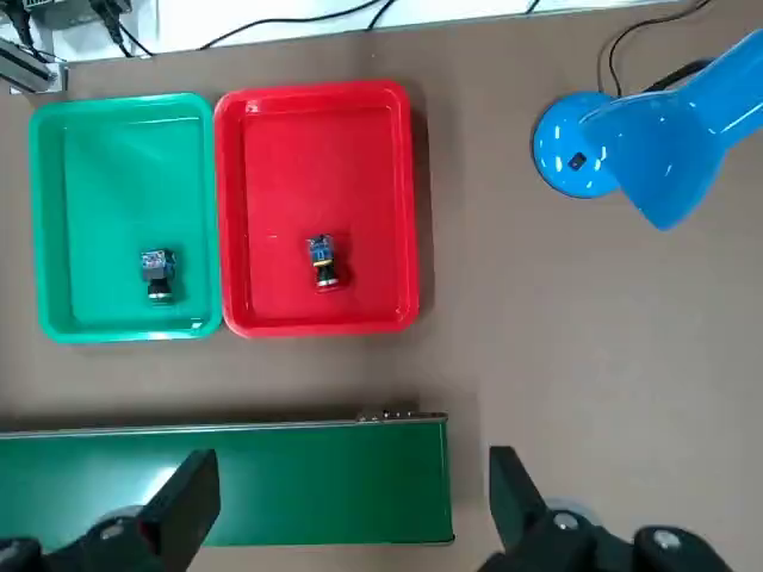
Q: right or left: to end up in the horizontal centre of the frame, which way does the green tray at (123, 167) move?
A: right
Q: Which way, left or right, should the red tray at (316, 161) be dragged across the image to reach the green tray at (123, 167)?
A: left
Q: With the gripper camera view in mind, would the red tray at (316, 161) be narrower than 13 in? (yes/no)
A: Yes.
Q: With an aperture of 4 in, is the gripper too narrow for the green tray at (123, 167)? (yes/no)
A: Yes.
